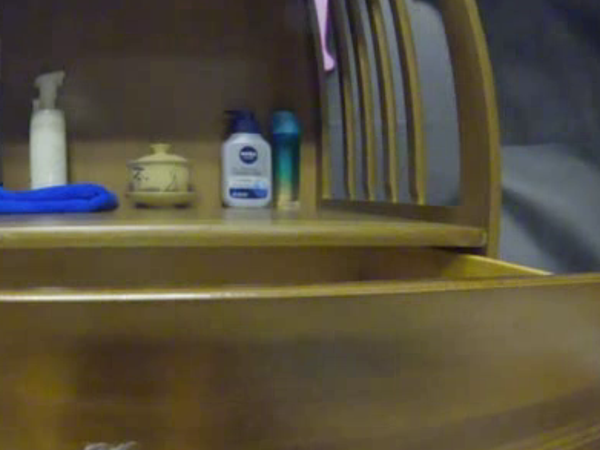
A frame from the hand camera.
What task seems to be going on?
Opening or closing a drawer
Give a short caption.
Open wooden drawer beneath a shelf of toiletries
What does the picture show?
A wooden cabinet with an open drawer, and a shelf above it holding bottles, a lidded ceramic cup and a folded blue cloth.
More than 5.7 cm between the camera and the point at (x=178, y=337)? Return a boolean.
true
